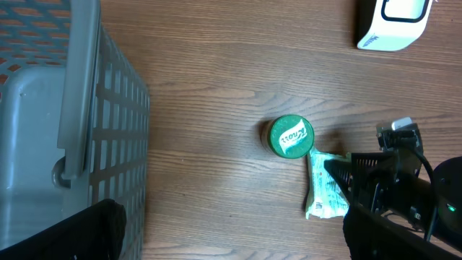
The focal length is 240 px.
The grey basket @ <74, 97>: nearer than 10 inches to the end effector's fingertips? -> yes
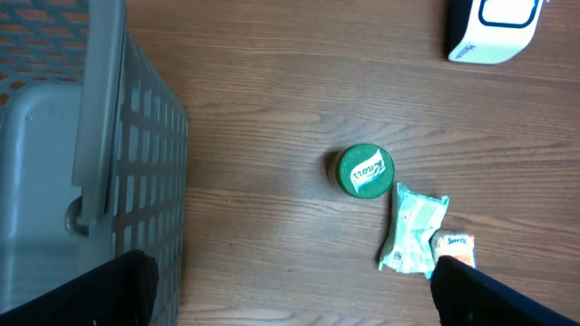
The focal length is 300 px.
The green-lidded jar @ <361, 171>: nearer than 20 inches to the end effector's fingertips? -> yes
